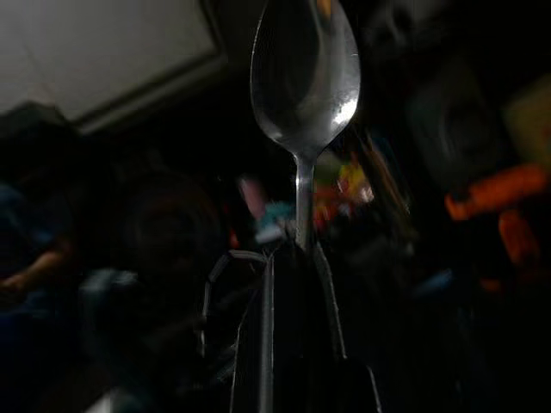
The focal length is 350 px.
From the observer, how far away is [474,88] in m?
0.387

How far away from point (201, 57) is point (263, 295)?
3.626ft

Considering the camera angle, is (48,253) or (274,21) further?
(48,253)

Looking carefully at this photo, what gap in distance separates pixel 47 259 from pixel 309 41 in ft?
3.287

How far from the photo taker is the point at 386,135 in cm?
38.1

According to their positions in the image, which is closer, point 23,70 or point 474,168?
point 474,168

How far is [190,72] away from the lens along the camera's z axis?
1.090m

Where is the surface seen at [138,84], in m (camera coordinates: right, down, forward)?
(-0.435, -0.358, 1.098)

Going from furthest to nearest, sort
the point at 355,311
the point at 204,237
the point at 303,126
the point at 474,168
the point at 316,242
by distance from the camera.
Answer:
the point at 204,237 > the point at 474,168 > the point at 303,126 > the point at 316,242 > the point at 355,311

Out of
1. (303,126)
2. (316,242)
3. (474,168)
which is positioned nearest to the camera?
(316,242)

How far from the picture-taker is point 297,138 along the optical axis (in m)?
0.130

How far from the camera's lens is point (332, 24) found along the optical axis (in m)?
0.122

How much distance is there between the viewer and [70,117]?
1.123 metres

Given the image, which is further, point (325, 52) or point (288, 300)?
point (325, 52)

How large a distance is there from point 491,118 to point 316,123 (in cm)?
33.9

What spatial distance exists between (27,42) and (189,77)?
0.469m

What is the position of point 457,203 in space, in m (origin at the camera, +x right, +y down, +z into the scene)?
(0.173, 0.005, 0.329)

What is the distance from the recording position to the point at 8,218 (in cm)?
93.2

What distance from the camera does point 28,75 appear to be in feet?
3.488

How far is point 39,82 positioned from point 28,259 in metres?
0.547

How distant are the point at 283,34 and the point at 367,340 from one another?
11.5cm

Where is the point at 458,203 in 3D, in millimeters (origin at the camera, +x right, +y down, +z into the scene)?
(173, 5, 328)

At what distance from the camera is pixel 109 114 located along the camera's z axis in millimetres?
1134
